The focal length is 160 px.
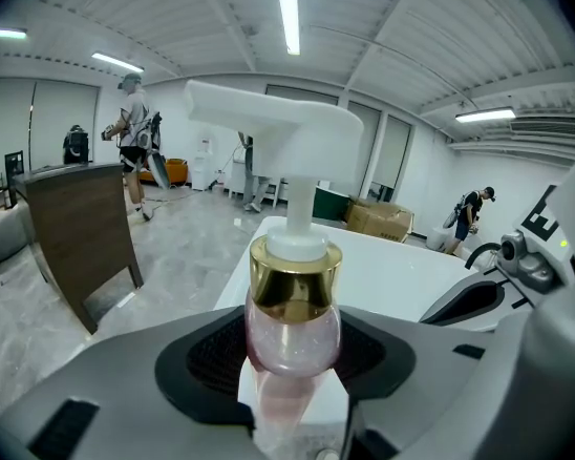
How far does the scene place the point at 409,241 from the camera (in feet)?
10.027

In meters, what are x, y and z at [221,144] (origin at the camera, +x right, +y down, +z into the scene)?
(-1.422, -1.861, 3.040)

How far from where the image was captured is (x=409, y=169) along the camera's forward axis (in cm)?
295.8

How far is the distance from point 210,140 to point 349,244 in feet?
11.768

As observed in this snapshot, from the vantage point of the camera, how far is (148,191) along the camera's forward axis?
8.128ft

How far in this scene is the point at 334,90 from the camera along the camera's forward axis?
2.537m

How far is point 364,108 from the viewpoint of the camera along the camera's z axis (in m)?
2.693

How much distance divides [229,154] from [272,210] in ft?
5.468

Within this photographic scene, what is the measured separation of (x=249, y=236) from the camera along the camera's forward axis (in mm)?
1707

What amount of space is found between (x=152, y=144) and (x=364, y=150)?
369.8 centimetres

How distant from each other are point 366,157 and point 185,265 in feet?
12.345

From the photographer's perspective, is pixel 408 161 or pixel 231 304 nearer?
pixel 231 304

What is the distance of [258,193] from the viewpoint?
2.539m

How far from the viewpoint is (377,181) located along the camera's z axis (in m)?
3.287

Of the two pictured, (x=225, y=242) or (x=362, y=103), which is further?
(x=362, y=103)

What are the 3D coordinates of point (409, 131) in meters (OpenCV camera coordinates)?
(2.798, -2.222, 2.741)

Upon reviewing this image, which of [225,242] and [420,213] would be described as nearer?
[225,242]

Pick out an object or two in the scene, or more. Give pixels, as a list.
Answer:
- bottle (292, 328)
